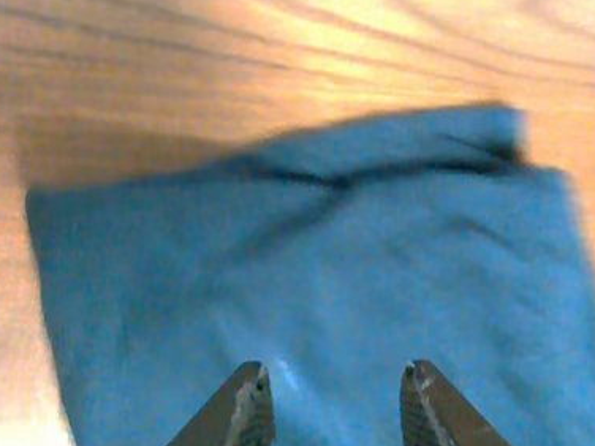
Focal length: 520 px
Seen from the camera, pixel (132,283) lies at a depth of 7.9 inches.
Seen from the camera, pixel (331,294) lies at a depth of 9.2 inches.
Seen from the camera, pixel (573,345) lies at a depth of 11.5 inches.
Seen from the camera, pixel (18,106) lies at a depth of 7.5 inches.
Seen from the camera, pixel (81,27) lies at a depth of 7.9 inches.
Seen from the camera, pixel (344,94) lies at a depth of 9.6 inches.
